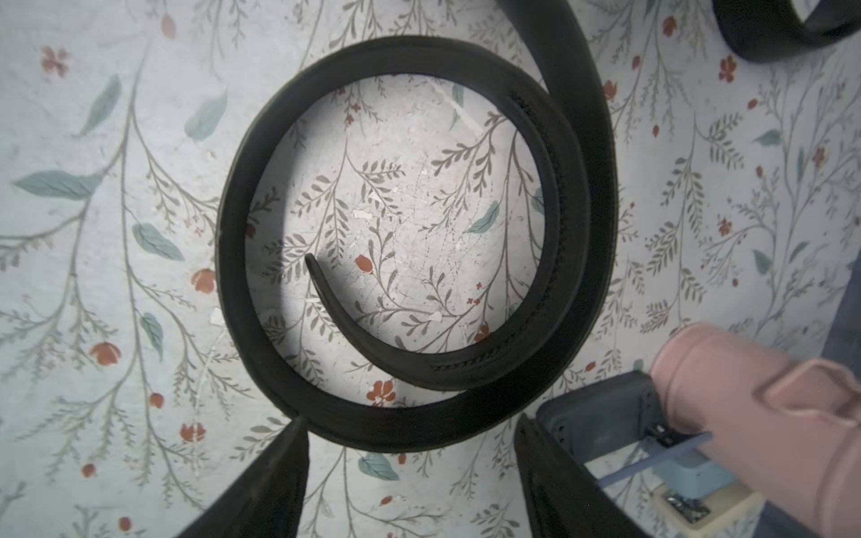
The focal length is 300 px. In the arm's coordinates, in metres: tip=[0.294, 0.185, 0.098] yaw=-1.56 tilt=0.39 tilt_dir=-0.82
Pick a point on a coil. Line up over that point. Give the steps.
Coil: pixel (583, 210)
Where the gripper would land: (374, 321)
Offset right in the image ~ 0.116 m
Offset up in the image ~ 0.063 m
Image right, in the arm's axes = (cos(yaw), sin(yaw)) = (cos(-1.56), sin(-1.56)) = (0.011, -1.000)
Image up, in the arm's axes = (-sin(yaw), cos(yaw)) = (1.000, 0.011)
Move = offset right * image right + offset up * image up = 0.116 * (0.011, -1.000) + 0.063 * (1.000, 0.011) = (0.064, -0.115) m
Target = tip + move = (0.294, 0.185) + (0.064, -0.115) = (0.358, 0.070) m
Length of the move = sqrt(0.064**2 + (-0.115)**2) = 0.132 m
Already lined up (within 0.02 m)? 0.132 >= 0.02, so no
